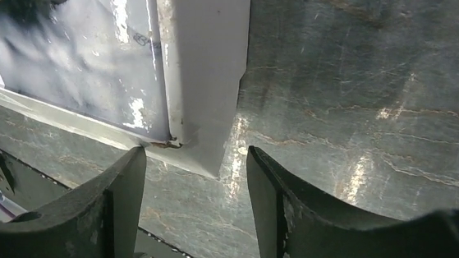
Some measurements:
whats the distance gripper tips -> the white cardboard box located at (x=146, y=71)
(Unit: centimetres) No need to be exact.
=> roughly 6cm
